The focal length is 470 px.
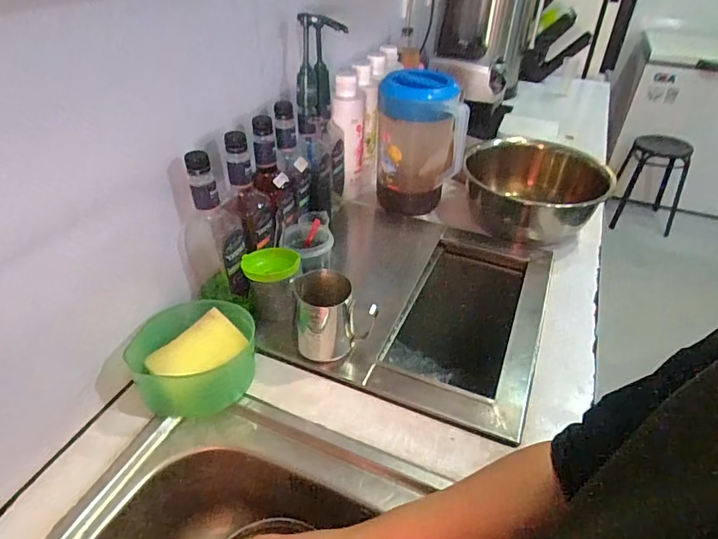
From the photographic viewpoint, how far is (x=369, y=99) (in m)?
0.96

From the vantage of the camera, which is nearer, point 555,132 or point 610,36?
point 555,132

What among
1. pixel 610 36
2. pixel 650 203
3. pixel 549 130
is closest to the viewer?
pixel 549 130

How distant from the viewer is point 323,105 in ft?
2.75

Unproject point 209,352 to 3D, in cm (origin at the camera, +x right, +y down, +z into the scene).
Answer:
(-20.2, 11.2, 63.1)

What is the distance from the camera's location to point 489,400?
0.62 metres

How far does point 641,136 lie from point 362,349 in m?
2.41

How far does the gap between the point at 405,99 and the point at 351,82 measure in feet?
0.42

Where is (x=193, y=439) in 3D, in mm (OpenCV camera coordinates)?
(-204, 210, 575)

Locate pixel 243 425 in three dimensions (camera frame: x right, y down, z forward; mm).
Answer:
(-148, 198, 593)

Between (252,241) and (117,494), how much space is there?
361 mm

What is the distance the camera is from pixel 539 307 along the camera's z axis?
0.77 m

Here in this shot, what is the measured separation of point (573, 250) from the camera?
0.89m

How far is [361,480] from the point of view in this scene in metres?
0.54

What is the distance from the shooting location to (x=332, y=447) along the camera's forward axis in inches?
22.43

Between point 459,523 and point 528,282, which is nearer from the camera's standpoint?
point 459,523

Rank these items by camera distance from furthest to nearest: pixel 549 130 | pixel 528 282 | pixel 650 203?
pixel 650 203
pixel 549 130
pixel 528 282

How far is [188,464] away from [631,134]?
2.61 meters

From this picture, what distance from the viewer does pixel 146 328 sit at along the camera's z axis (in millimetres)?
620

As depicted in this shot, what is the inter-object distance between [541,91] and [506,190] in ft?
2.85

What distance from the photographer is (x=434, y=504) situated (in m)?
0.47

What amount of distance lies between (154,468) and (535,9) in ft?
5.11

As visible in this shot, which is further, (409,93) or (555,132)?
(555,132)
